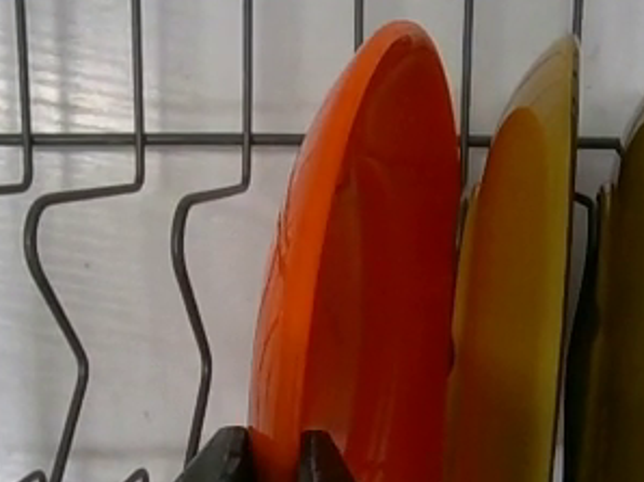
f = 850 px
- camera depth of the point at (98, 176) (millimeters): 257
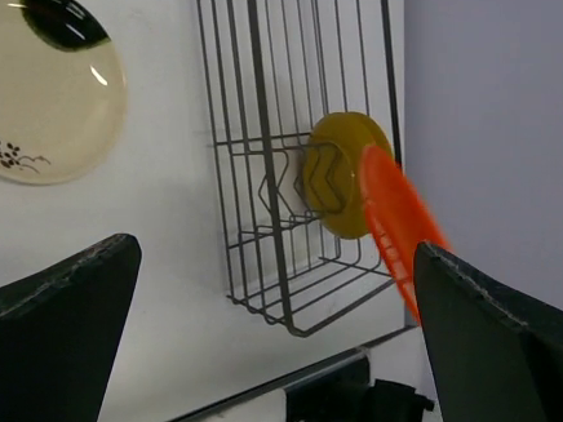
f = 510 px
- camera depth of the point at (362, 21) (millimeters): 790
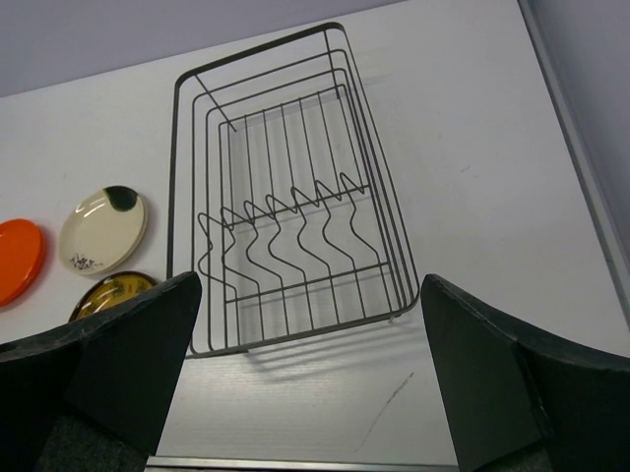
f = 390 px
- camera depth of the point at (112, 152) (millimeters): 685
